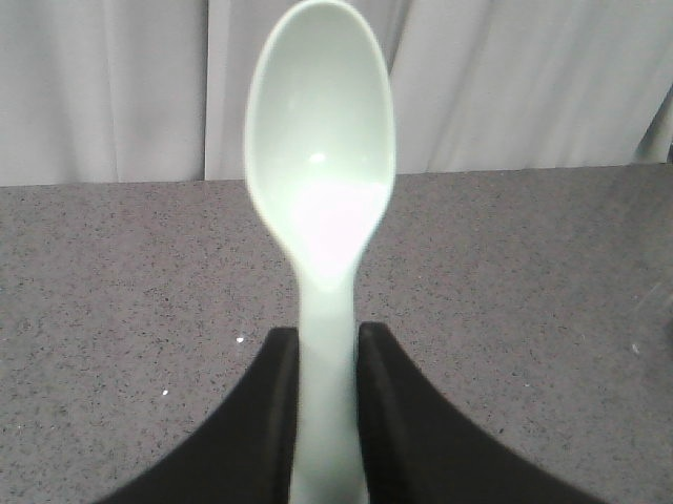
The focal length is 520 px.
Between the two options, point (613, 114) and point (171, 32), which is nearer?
point (171, 32)

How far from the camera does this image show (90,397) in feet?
1.442

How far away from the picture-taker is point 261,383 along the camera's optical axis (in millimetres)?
89

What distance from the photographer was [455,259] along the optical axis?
0.638m

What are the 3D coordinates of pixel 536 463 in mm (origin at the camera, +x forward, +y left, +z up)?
(459, -186, -204)

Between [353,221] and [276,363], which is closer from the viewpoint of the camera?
[276,363]

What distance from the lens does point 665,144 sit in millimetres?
871

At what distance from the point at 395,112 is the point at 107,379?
1.507 ft

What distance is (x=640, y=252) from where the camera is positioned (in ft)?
2.316

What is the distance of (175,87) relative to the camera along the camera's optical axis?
0.585 meters

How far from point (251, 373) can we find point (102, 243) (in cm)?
52.8

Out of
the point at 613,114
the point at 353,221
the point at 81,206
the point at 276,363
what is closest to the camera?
the point at 276,363

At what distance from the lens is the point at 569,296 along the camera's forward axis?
623mm

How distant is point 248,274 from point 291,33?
17.75 inches

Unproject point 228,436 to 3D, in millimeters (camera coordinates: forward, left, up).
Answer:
(74, 14, -29)

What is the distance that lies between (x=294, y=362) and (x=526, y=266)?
608 millimetres

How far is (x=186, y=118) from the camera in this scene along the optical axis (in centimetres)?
61.5

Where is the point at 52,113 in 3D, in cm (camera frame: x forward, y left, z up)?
(57.7, 30.2, 13.2)

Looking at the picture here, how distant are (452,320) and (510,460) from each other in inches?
20.28

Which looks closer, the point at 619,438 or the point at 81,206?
the point at 619,438

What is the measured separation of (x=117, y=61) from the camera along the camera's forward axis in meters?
0.540

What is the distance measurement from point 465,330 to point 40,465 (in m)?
0.408

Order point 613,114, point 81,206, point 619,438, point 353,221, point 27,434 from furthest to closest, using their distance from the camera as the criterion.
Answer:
point 613,114 > point 81,206 > point 619,438 > point 27,434 > point 353,221
